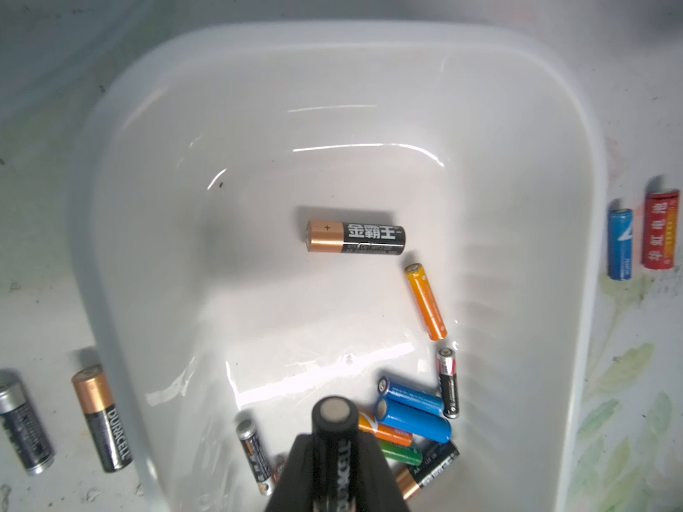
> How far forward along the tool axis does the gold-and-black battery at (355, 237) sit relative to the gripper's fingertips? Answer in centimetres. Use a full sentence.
Depth-wise, along the approach, the gold-and-black battery at (355, 237) lies in front of the fingers by 6cm.
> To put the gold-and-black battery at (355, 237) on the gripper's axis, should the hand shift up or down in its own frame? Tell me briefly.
Move up.
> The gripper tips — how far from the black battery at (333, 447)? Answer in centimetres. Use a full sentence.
From the end effector fingertips to the black battery at (333, 447) it is 2cm.
